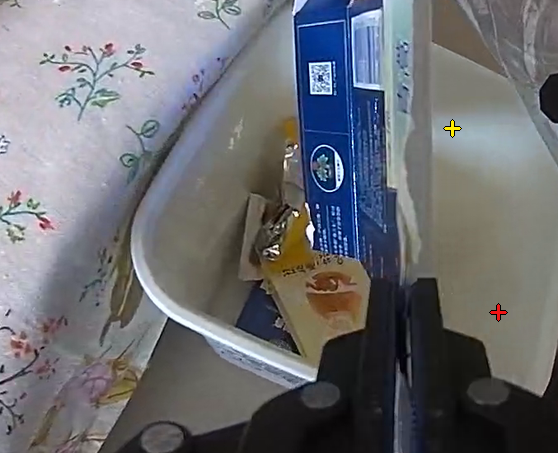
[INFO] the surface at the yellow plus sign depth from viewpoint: 13.6 inches
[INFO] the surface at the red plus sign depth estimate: 12.1 inches
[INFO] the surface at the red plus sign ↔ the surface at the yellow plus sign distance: 5.4 inches
